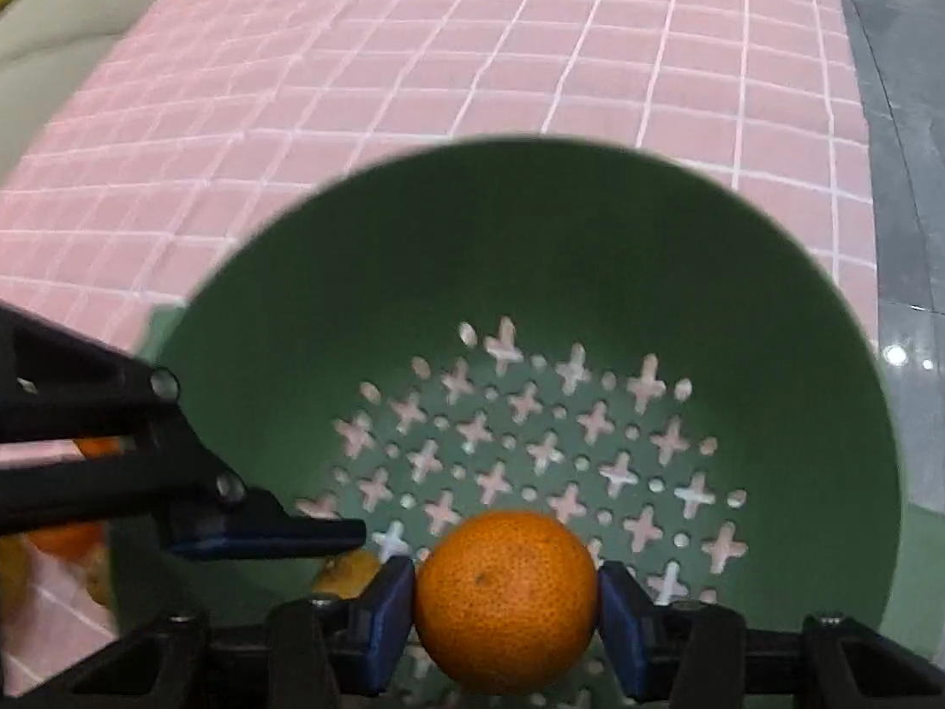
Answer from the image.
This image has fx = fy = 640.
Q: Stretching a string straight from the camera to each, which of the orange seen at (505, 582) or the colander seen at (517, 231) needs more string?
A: the colander
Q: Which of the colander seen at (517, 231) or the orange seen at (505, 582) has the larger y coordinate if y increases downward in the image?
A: the orange
